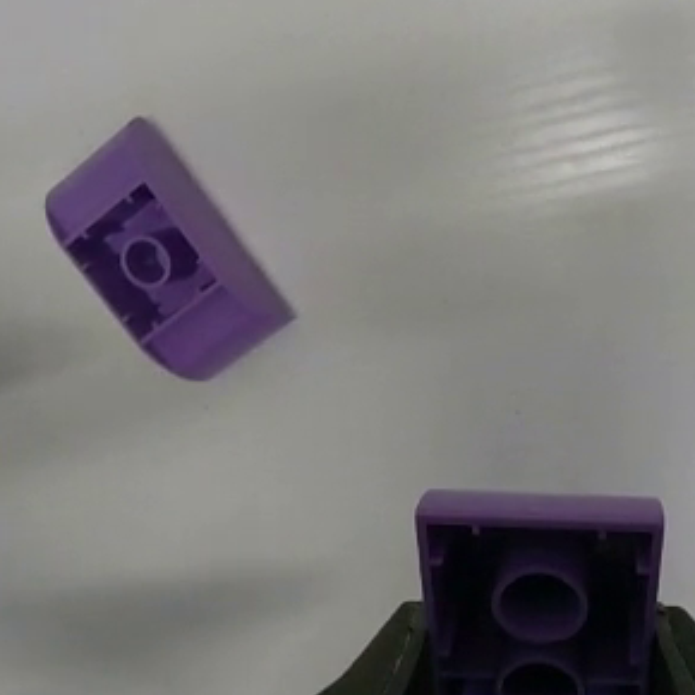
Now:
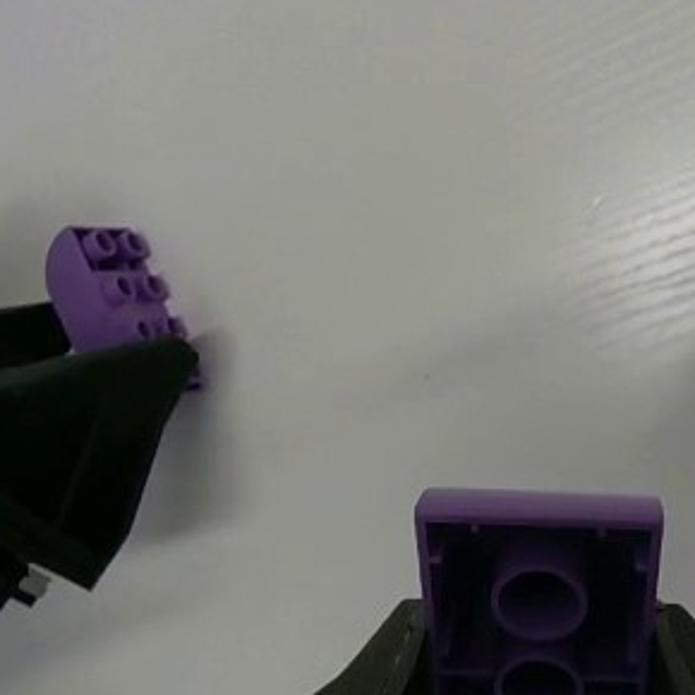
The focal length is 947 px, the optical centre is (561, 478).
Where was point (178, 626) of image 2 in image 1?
[151, 645]
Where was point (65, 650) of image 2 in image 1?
out of view
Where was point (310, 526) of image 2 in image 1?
[340, 558]
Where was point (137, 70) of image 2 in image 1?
out of view
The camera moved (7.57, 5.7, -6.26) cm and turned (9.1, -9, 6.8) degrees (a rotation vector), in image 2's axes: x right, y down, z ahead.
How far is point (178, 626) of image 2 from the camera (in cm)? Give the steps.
Match in image 1: (151, 645)
Lens distortion: small
Corrected for the turn = (151, 645) rotated by (-9.1, 9, -6.8) degrees = (335, 832)
Parallax in y = 832 - 626 = 206 px
Pixels from centre = 832 - 478 = 354 px
Depth = (focal length × move down - pixels from centre × move ahead) / parallax = (947 × 5.7 - 354 × (-6.26)) / 206 = (5397.9 - (-2216.04)) / 206 = 7613.94 / 206 = 37.0 cm
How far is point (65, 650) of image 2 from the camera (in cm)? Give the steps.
Match in image 1: out of view, so can't triangulate
Depth ≈ 38.5 cm
